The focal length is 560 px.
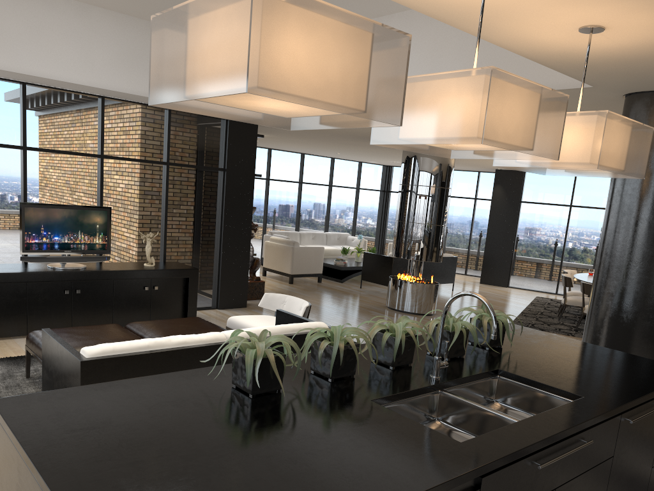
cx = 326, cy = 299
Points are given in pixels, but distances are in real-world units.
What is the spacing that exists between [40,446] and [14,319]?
5120mm

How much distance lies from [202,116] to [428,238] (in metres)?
3.89

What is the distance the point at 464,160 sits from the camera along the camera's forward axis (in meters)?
11.5

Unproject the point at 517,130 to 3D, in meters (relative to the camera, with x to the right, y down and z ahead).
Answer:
(0.70, -0.62, 2.06)

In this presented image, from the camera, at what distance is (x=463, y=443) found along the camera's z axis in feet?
6.06

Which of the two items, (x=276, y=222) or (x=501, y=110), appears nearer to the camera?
(x=501, y=110)

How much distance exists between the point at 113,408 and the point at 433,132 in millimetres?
1491

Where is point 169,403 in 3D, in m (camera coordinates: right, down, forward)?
(-0.55, 0.36, 1.96)

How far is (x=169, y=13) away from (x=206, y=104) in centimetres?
31

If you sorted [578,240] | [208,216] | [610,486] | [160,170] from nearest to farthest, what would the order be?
[610,486] < [160,170] < [208,216] < [578,240]

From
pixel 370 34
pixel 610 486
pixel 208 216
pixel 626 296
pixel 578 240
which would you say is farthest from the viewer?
pixel 578 240

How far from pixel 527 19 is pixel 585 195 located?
10975 millimetres

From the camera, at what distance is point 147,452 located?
159cm

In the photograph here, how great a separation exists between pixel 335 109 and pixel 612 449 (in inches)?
73.6

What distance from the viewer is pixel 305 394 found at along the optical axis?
84.9 inches

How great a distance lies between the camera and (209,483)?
146 cm

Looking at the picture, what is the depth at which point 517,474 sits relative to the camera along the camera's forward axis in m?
1.86

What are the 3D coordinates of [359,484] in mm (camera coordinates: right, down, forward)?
(87, 498, 1523)

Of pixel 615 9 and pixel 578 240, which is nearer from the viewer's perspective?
pixel 615 9

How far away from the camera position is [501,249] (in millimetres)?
13421

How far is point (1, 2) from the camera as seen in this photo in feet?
17.8

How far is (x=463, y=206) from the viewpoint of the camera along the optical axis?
590 inches

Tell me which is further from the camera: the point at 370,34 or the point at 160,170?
the point at 160,170
